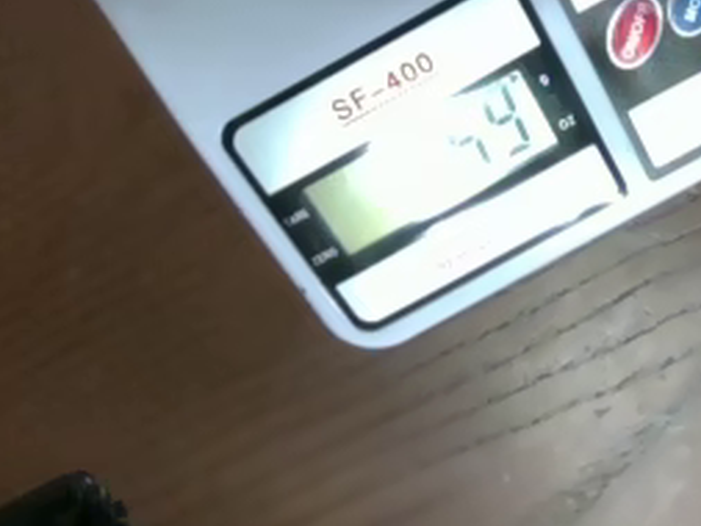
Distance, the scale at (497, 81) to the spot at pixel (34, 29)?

They're about 10.1 centimetres apart.

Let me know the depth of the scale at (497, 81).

18.1 centimetres from the camera.

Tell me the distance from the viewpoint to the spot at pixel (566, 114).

Roughly 18.3 centimetres.

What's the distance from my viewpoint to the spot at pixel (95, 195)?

The spot at pixel (95, 195) sits about 22.1 centimetres away.

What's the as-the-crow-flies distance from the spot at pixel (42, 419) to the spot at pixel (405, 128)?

Best guess: 11.9 centimetres.

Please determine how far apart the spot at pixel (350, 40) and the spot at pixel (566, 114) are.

Roughly 4.6 centimetres in a straight line.

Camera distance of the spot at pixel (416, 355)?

The depth is 22.6 centimetres.

